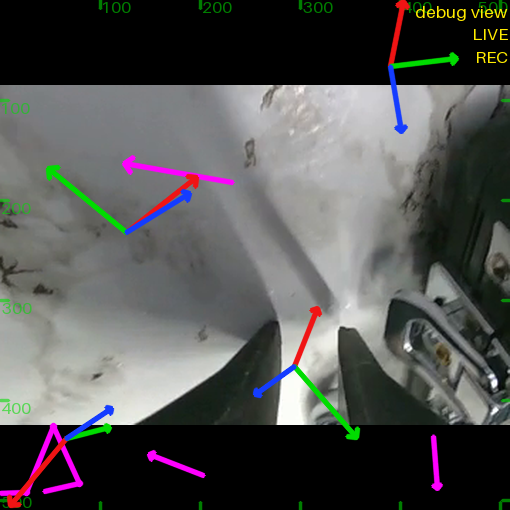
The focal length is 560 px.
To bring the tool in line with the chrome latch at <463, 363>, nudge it right.
